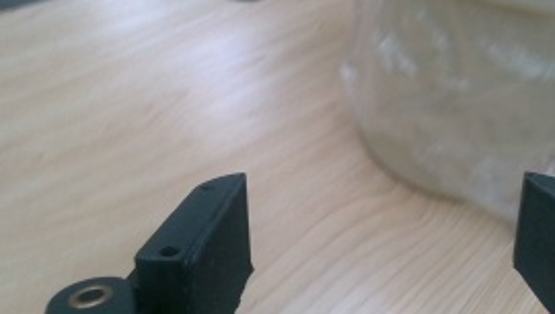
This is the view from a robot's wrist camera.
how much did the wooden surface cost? can't tell from the photo
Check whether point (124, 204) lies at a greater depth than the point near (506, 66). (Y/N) Y
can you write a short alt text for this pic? Two dark gripper fingers over a light wood surface, with a blurry, translucent plastic-looking object at the upper right.
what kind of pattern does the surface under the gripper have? It has a light wood grain pattern with fine streaks.
